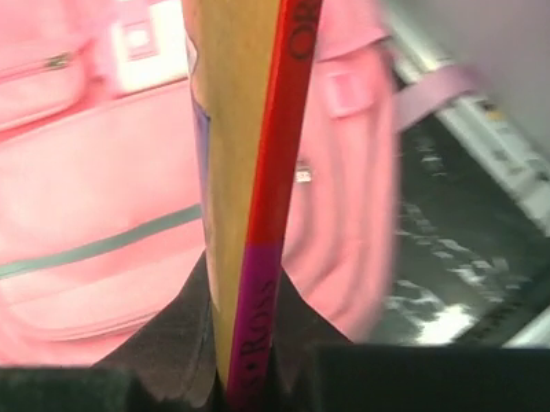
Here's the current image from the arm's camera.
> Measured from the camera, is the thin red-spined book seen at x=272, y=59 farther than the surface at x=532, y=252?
No
